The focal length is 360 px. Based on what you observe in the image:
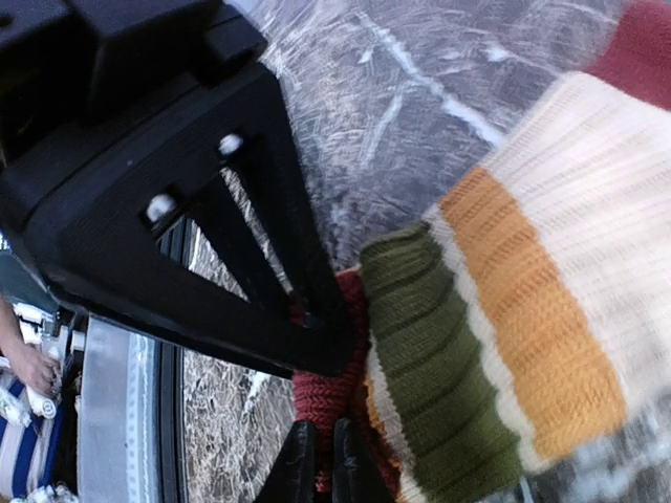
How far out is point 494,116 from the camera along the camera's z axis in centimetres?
9.4

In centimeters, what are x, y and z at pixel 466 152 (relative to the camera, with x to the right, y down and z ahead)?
(4.2, -3.0, 9.9)

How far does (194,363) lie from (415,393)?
5.86 inches

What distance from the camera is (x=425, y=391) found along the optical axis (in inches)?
3.10

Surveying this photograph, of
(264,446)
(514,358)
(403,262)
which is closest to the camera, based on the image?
(514,358)

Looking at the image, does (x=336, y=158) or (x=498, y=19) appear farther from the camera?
(x=336, y=158)

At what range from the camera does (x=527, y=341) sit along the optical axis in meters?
0.060

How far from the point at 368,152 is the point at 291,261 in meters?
0.061

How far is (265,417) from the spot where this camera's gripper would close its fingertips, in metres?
0.047

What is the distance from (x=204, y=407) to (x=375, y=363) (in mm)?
119

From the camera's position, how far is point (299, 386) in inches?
3.85

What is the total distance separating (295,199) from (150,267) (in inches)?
1.52

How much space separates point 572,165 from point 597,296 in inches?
1.10

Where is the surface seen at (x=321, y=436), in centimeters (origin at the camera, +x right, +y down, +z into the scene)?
(-0.1, 4.8, 8.5)

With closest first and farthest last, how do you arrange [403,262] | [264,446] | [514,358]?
1. [514,358]
2. [403,262]
3. [264,446]

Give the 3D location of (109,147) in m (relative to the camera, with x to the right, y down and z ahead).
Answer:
(-0.039, -0.019, 0.055)

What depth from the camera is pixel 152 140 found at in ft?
0.196

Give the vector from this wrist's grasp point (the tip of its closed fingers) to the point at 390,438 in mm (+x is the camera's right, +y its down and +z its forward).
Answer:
(16, -6, -14)

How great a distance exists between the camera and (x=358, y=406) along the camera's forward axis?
0.300 ft

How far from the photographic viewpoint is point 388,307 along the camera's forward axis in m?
0.095

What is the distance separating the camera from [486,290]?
0.074 meters

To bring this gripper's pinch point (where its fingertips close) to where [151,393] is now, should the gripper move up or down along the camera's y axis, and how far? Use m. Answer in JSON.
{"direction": "down", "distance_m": 0.052}

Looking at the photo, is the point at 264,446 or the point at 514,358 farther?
the point at 264,446

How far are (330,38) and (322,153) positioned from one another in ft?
0.288

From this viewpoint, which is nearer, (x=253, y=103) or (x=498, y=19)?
(x=253, y=103)

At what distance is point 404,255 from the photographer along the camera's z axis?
3.88 inches

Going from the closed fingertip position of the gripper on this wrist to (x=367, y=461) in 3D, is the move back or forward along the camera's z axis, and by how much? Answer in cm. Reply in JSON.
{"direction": "back", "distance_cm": 2.4}
